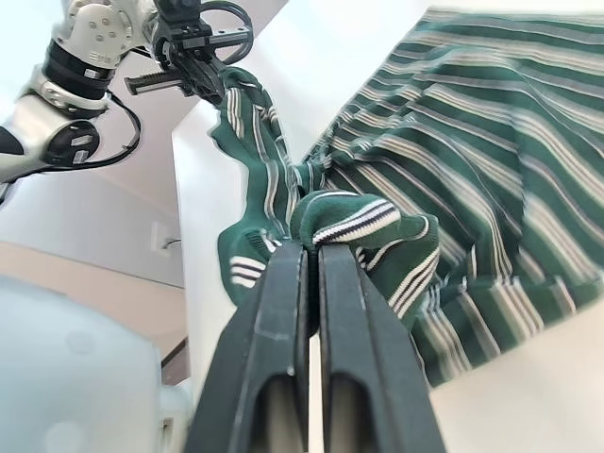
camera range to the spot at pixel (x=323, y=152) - 0.34 meters
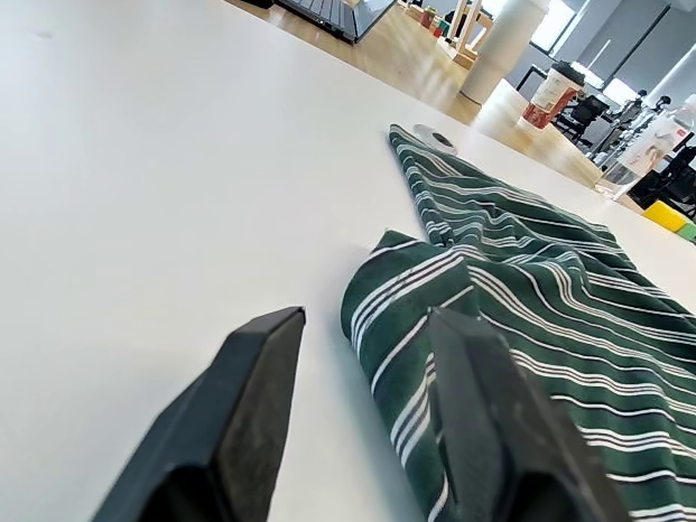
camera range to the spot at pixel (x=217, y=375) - 0.06 meters
